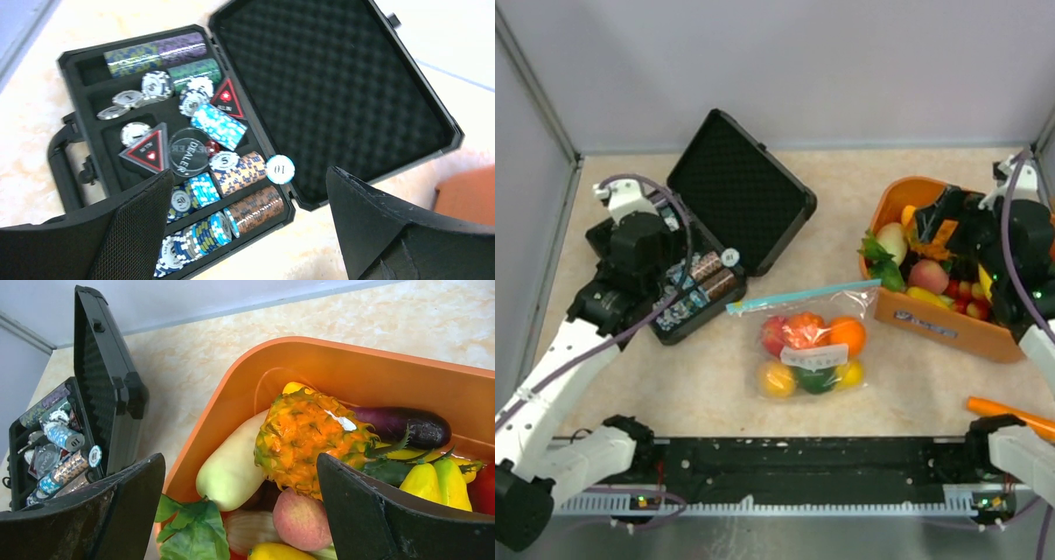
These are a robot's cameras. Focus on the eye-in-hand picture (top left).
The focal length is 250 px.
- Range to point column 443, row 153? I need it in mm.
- 287 millimeters
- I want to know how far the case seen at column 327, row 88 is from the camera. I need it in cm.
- 35.7 centimeters
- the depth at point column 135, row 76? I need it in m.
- 0.345 meters
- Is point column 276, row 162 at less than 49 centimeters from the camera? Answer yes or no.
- yes
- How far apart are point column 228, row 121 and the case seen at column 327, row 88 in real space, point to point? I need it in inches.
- 5.8 inches
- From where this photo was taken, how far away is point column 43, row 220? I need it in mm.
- 315 millimeters
